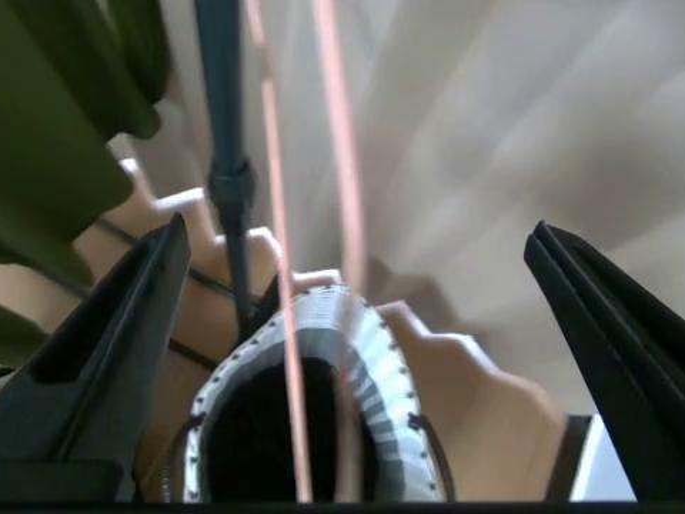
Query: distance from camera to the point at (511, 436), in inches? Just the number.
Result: 44.8
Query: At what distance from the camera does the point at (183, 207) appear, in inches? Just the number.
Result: 43.6
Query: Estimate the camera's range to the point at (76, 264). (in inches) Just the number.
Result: 25.3
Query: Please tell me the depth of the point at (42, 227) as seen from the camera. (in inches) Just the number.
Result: 21.6
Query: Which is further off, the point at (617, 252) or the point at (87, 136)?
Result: point at (617, 252)
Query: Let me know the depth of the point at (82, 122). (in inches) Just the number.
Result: 20.0
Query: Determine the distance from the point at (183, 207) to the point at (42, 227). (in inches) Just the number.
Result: 22.3
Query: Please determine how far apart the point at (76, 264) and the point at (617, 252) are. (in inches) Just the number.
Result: 29.8
